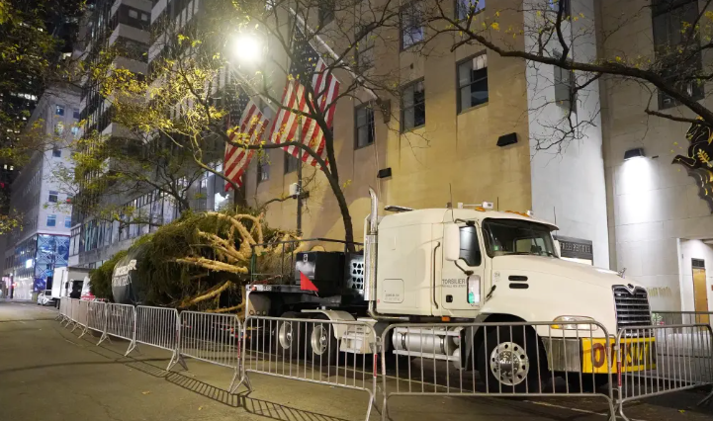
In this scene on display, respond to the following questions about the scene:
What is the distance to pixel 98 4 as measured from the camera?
54688 mm

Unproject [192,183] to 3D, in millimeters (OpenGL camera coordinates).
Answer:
(-9377, 1553, -31344)

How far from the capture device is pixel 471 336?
8.10 metres

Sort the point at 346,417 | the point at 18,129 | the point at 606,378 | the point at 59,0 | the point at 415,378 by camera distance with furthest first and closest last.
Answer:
the point at 18,129 > the point at 59,0 > the point at 415,378 > the point at 606,378 > the point at 346,417

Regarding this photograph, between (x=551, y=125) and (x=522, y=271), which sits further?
(x=551, y=125)

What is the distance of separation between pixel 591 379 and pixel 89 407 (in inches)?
282

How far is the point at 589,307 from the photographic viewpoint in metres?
7.59

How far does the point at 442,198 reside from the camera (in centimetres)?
1758

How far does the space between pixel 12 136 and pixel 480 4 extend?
47.7 feet

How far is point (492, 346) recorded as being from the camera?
8.16 meters

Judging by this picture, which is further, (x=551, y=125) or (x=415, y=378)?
(x=551, y=125)

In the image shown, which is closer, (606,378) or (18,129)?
(606,378)

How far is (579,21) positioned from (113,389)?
16.6 meters

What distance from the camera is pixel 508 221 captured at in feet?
30.1

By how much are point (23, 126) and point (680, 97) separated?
54.9ft

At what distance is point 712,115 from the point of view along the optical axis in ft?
30.6

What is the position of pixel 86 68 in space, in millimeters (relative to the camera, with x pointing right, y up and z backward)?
(-7349, 3863, -14938)

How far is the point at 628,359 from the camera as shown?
7125 mm

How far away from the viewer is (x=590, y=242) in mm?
16031

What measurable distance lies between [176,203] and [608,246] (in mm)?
23757

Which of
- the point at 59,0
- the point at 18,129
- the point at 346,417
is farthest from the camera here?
the point at 18,129

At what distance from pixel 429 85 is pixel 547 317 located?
12324 millimetres

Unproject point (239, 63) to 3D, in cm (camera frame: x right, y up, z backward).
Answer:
(-443, 558, -2084)
